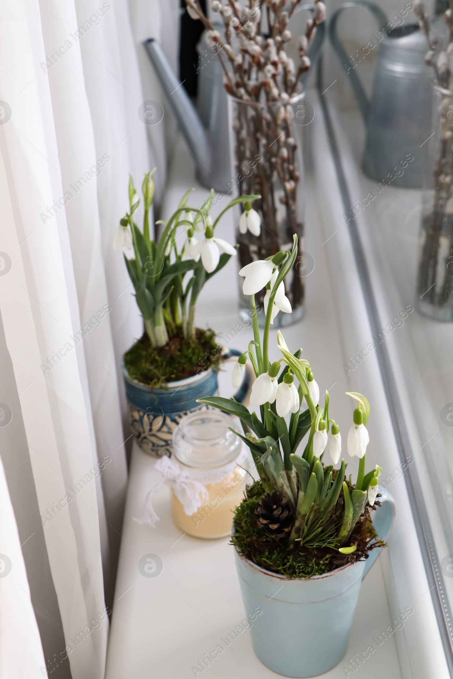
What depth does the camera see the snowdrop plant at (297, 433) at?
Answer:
24.4 inches.
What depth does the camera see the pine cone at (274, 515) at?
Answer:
24.3 inches.
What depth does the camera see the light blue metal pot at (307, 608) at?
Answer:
24.2 inches.
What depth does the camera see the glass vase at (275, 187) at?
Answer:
35.8 inches.
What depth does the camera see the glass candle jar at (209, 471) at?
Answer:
29.2 inches.
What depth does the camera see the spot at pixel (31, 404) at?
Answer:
24.4 inches.
